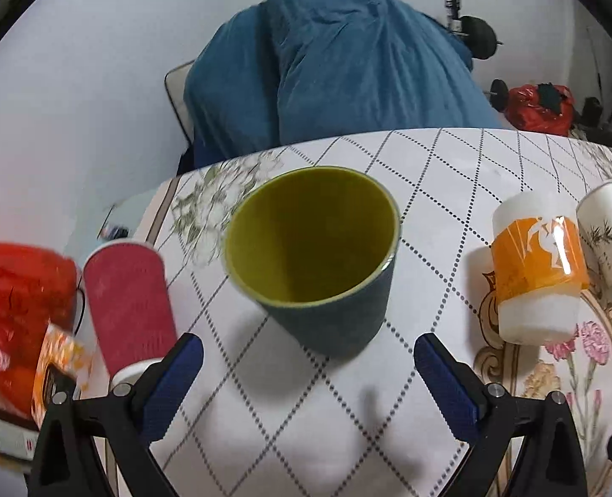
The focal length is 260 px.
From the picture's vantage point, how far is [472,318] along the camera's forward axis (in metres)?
0.155

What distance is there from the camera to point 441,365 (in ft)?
0.269

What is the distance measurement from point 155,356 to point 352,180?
6.43 inches

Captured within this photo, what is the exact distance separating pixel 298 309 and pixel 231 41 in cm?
65.9

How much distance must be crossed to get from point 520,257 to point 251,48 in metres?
0.625

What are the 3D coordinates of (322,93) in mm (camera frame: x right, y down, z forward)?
(28, -272, 397)

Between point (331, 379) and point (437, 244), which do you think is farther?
point (437, 244)

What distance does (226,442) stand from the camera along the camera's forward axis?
142 mm

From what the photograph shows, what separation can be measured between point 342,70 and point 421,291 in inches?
15.79

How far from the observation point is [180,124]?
32.38 inches

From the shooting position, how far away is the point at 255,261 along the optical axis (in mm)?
120

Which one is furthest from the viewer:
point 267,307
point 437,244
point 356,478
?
point 437,244

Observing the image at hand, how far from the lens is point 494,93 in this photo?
4.776ft

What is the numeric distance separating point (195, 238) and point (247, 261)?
0.177 metres

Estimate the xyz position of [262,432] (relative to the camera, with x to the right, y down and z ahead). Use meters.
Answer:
(-0.030, 0.125, 0.143)

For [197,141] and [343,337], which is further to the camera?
[197,141]

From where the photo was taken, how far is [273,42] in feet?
1.389

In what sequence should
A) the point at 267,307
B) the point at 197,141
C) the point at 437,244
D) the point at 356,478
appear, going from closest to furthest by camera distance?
1. the point at 267,307
2. the point at 356,478
3. the point at 437,244
4. the point at 197,141

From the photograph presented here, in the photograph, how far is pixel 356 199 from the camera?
117 mm

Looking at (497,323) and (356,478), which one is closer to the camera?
(356,478)

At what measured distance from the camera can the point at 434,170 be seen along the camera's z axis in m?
0.242

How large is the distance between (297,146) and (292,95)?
7.54 inches

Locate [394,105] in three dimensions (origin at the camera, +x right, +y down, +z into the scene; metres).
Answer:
(0.150, -0.245, 0.377)
